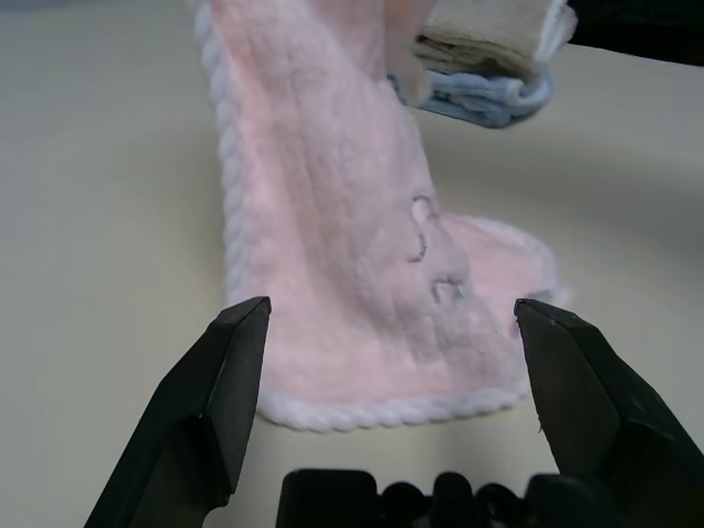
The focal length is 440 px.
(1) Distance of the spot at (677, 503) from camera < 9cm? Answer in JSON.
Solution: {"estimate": true}
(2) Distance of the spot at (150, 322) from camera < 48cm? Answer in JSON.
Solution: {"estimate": true}
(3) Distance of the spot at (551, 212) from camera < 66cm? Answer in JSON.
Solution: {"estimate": true}
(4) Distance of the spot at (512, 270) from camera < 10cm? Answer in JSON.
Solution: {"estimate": false}
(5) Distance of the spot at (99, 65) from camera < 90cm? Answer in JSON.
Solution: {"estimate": true}
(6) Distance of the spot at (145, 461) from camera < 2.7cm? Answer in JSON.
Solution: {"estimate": false}
